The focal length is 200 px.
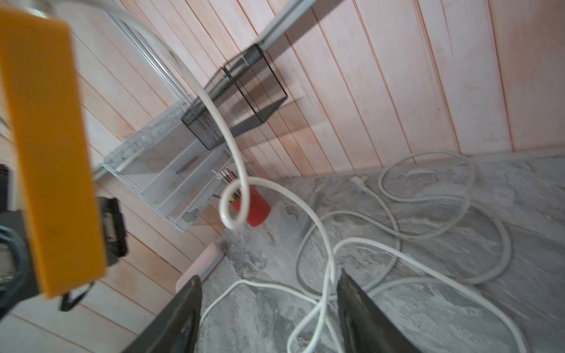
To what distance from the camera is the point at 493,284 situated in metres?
0.232

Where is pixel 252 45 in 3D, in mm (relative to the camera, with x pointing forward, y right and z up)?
(423, -41, 257)

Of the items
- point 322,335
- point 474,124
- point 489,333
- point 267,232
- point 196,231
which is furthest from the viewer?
point 196,231

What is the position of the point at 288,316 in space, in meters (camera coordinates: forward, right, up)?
(0.365, 0.033, -0.246)

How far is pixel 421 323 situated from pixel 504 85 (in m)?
0.346

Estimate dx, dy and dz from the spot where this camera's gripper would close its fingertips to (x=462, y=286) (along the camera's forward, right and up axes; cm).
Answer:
(15.0, 23.7, -8.0)

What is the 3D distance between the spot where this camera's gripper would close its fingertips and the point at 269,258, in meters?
0.438

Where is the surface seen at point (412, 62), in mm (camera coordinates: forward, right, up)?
(344, 248, 181)

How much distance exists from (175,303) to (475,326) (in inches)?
12.65

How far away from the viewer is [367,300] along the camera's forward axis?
7.4 centimetres

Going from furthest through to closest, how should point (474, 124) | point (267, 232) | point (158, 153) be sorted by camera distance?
point (158, 153)
point (267, 232)
point (474, 124)

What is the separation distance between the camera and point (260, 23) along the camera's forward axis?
44.7 centimetres

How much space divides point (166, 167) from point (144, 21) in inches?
18.40

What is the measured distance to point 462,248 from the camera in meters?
0.273

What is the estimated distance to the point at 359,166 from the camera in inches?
21.62

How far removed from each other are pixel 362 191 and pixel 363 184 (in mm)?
19

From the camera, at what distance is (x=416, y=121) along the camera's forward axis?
397mm

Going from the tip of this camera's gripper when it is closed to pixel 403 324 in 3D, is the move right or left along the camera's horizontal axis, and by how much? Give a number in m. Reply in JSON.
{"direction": "right", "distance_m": 0.173}

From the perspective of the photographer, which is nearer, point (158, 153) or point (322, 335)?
point (322, 335)

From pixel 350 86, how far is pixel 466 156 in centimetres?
25.9

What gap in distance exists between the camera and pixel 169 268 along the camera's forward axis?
71.1 cm

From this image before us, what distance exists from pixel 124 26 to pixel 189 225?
2.236ft

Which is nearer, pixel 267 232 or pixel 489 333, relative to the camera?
pixel 489 333

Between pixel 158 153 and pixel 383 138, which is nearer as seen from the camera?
pixel 383 138

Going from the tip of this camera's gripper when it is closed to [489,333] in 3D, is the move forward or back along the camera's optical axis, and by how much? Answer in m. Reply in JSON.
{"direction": "forward", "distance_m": 0.115}

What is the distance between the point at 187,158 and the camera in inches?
28.43

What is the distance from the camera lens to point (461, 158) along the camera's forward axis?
0.360m
